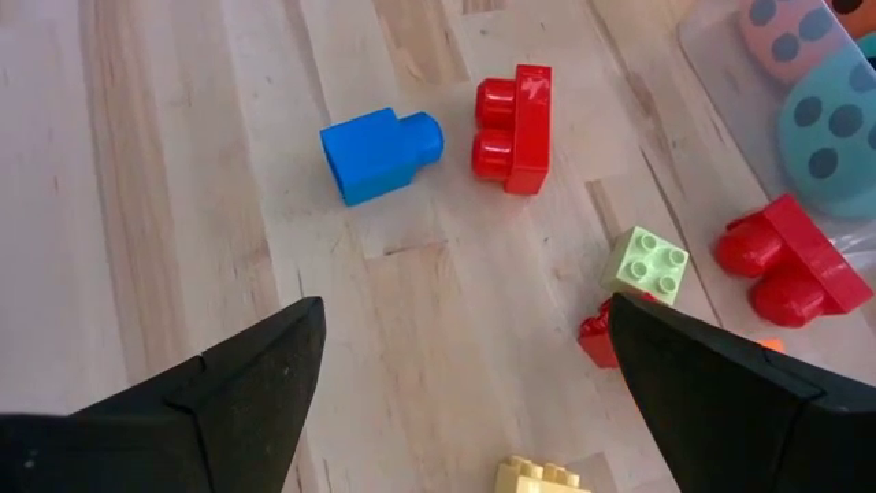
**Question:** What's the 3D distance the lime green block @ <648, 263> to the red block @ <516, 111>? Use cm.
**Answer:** 10.2

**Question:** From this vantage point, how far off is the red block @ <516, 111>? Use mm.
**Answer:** 230

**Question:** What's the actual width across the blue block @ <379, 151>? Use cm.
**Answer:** 4.0

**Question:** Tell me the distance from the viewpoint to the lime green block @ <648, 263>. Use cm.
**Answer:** 22.5

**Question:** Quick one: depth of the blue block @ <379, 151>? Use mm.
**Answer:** 215

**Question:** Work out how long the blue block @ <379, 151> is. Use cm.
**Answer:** 5.9

